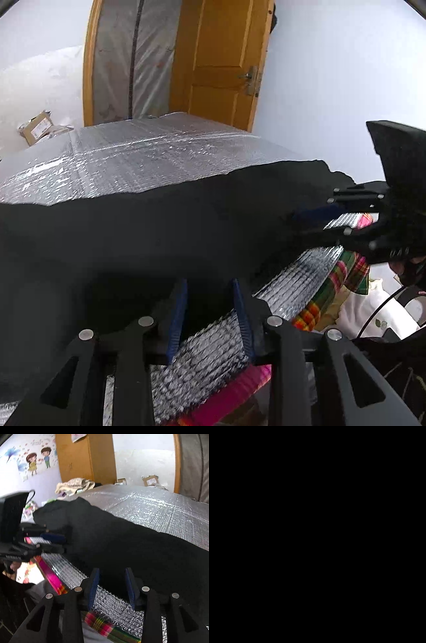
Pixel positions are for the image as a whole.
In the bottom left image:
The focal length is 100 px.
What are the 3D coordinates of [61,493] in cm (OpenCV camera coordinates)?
(-51.6, -54.3, 102.4)

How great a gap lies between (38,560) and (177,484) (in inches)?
61.28

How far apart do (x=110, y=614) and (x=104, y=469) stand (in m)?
1.55

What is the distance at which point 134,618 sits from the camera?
8.4 cm

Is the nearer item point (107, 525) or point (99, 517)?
point (107, 525)

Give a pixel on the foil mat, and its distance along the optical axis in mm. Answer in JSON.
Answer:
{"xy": [162, 511], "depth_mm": 272}

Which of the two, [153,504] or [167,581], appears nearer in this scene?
[167,581]

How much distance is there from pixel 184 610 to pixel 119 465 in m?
1.79

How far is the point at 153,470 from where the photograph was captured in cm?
103.0

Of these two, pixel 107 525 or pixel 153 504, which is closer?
pixel 107 525

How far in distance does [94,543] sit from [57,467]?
1.93 metres

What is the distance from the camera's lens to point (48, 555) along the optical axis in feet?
0.61

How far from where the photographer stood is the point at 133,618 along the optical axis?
85 millimetres

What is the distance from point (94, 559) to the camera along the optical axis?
16.2 centimetres

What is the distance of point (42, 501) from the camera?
4.530 feet

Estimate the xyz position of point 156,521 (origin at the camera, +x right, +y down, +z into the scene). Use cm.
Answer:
(13.2, -4.7, 23.1)

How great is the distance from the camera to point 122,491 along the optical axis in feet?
1.66

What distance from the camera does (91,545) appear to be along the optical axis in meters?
0.18
